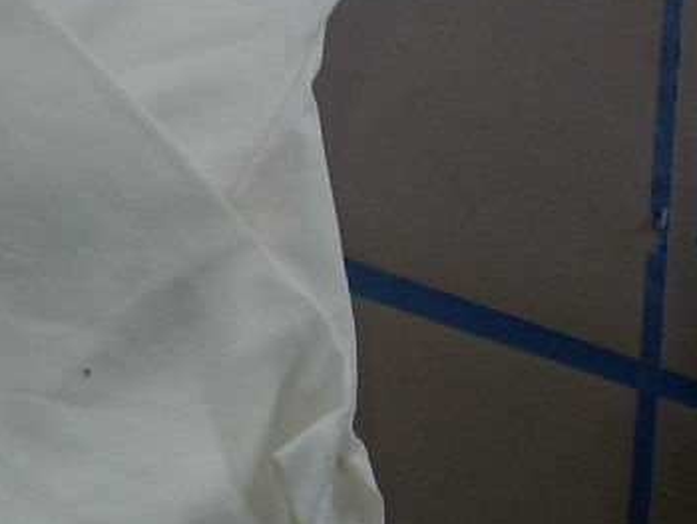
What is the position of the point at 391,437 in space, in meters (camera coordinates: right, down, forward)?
(0.012, 0.050, 0.273)

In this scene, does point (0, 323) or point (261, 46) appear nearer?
point (0, 323)

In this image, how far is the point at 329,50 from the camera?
0.28 meters

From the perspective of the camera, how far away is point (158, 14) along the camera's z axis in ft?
0.80

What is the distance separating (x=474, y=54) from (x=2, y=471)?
200mm

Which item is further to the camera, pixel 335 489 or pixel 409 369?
pixel 409 369

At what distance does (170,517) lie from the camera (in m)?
0.23

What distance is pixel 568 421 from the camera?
312mm

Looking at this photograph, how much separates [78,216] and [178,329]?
3.8 centimetres

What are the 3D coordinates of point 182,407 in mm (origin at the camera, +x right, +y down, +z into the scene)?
(-42, 36, 232)

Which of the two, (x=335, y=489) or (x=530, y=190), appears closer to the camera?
(x=335, y=489)

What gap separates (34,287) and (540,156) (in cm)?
18.2

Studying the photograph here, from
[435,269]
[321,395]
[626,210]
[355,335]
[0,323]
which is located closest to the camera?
[0,323]

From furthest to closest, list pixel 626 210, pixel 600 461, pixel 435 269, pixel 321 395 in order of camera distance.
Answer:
1. pixel 626 210
2. pixel 600 461
3. pixel 435 269
4. pixel 321 395

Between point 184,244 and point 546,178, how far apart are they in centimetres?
14.5

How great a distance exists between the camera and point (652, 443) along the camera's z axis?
1.091 ft

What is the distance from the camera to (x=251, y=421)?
24.0 centimetres

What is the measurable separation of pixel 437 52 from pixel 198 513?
165 mm

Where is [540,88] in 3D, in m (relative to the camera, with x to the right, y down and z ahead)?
(0.068, -0.061, 0.329)

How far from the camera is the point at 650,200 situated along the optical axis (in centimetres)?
35.2

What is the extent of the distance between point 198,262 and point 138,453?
0.161 ft

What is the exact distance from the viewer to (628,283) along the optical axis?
0.34 meters

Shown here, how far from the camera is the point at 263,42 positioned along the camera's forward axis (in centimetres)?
25.5
